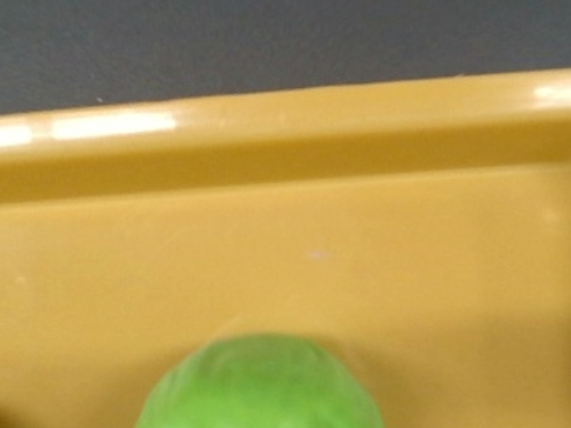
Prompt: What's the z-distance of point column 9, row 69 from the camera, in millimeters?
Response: 229

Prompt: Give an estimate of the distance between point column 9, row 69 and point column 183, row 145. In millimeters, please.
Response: 79

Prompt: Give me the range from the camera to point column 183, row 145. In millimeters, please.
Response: 196

